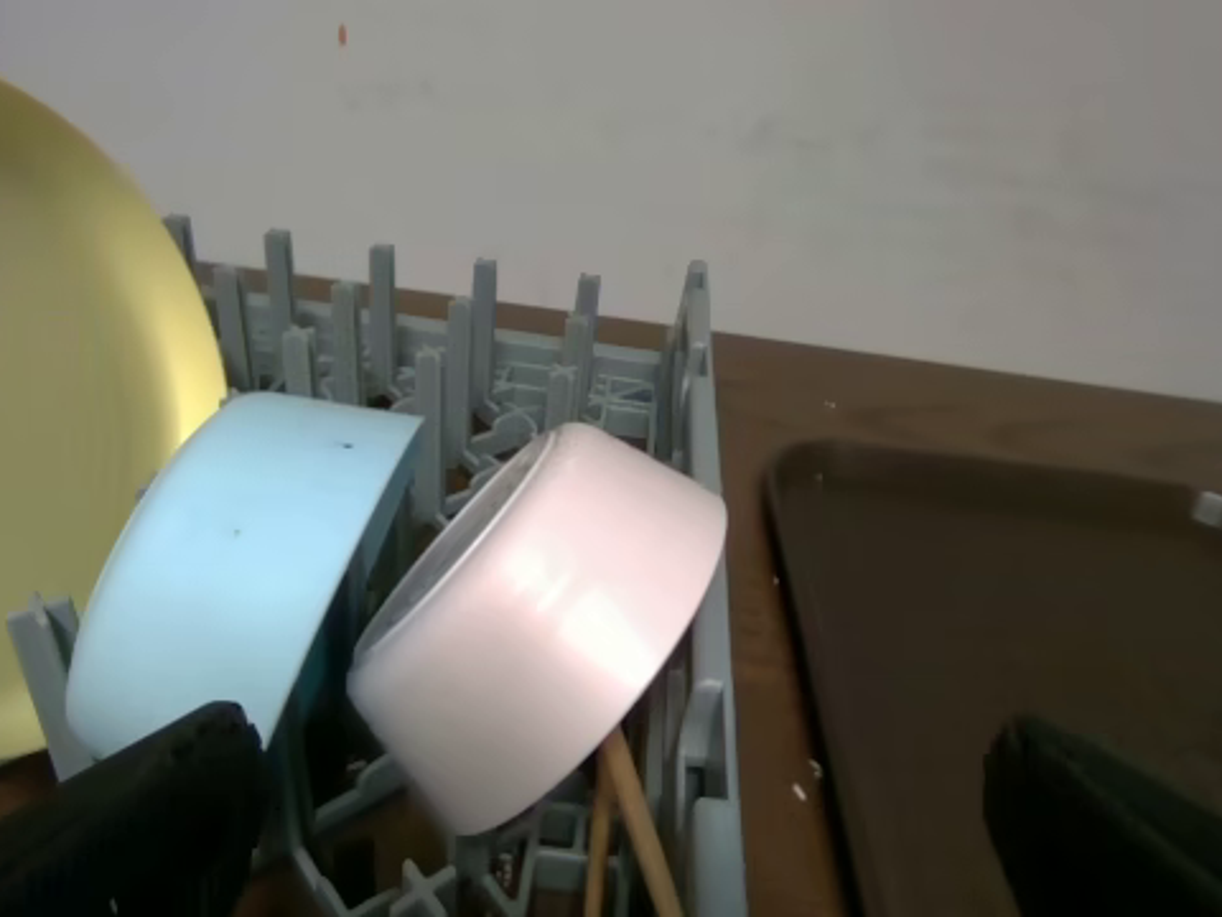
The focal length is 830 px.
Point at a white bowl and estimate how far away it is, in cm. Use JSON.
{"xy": [525, 632], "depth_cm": 18.4}
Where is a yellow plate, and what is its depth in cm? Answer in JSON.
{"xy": [16, 370], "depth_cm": 24.5}
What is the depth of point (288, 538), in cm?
17.5
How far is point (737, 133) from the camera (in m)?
0.55
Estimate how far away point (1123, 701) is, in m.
0.35
